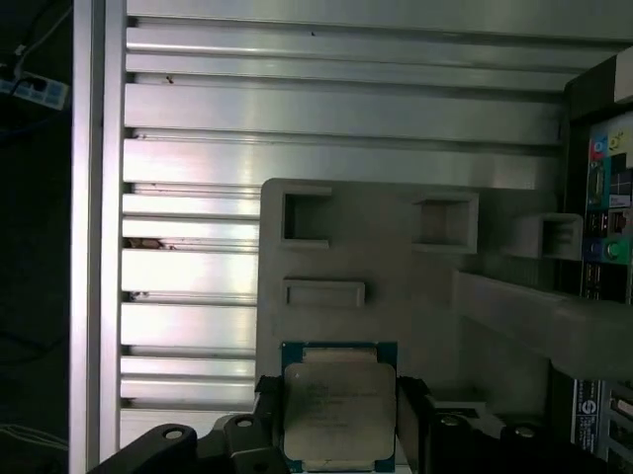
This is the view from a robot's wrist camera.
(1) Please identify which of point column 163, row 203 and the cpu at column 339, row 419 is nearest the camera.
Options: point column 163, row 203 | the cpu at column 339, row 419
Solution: the cpu at column 339, row 419
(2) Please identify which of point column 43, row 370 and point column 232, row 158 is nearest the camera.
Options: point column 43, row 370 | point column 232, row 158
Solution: point column 232, row 158
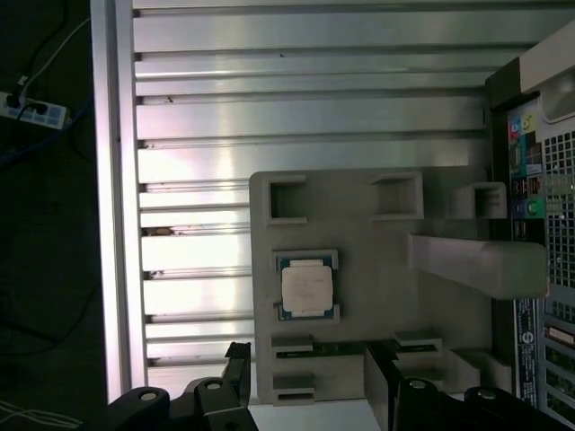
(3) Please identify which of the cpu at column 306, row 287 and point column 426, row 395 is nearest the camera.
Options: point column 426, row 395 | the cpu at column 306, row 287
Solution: point column 426, row 395
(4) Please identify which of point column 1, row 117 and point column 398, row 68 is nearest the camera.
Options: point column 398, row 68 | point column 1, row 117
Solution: point column 398, row 68
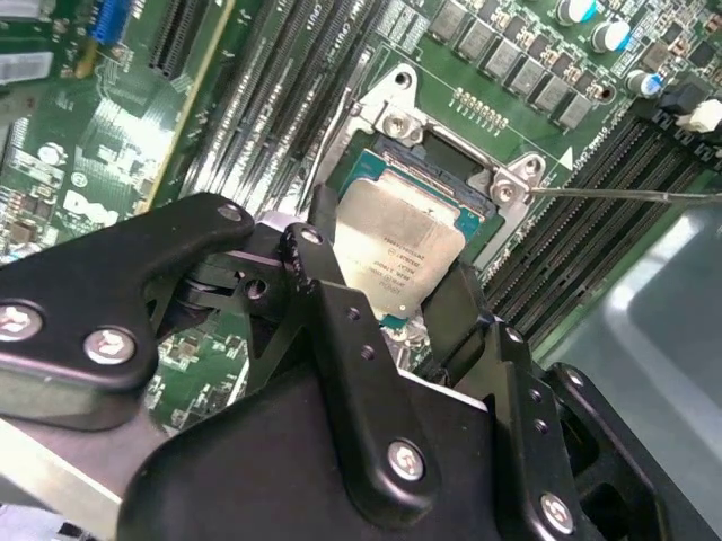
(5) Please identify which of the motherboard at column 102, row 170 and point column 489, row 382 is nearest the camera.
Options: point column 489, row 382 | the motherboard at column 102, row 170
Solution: point column 489, row 382
